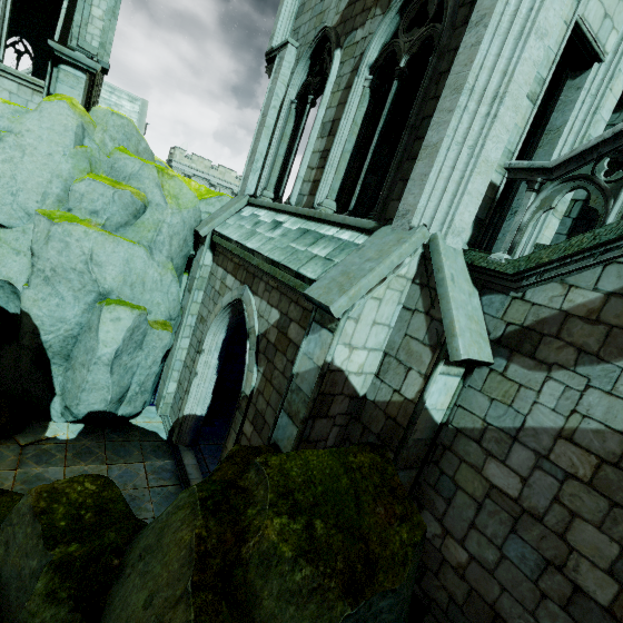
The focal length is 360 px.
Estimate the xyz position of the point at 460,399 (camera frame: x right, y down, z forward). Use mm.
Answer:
(2120, 1272, 5229)

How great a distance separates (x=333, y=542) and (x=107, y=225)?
28.9ft

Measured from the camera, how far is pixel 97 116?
9654 mm

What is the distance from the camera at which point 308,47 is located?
363 inches

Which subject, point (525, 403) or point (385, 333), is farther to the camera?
point (385, 333)

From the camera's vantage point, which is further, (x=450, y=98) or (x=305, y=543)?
(x=450, y=98)

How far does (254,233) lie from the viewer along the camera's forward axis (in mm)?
8603

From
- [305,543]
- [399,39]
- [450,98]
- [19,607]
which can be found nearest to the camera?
[305,543]

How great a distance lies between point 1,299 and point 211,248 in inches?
223

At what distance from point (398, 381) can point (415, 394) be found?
0.34 m

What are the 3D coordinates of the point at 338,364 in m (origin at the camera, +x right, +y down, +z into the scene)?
(0.38, 0.77, 5.18)

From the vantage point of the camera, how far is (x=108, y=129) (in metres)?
9.61

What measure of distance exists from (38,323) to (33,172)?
3.84 metres

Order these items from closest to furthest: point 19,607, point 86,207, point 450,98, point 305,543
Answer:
1. point 305,543
2. point 19,607
3. point 450,98
4. point 86,207

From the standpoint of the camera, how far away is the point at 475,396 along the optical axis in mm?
5064

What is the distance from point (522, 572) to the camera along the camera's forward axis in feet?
14.0

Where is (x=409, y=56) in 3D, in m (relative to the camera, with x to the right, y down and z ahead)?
(1.73, -4.54, 6.44)

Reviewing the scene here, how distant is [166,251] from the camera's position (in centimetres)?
984

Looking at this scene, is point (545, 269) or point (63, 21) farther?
point (63, 21)

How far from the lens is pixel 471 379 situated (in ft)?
16.9

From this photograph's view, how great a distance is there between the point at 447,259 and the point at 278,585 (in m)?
4.25

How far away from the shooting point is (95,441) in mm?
9501

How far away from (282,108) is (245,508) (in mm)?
9891
